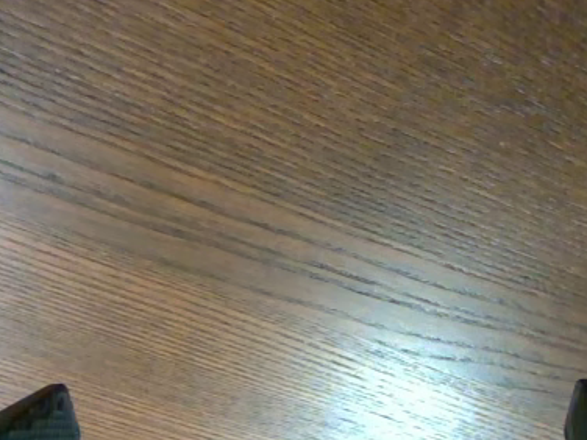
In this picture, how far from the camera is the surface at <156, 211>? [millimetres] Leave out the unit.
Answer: 145
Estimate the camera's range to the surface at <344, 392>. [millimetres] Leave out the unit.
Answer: 171
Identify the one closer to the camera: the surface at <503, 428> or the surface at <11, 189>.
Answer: surface at <11, 189>
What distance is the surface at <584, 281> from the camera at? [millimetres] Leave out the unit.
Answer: 155
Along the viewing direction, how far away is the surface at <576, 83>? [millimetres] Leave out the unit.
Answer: 131
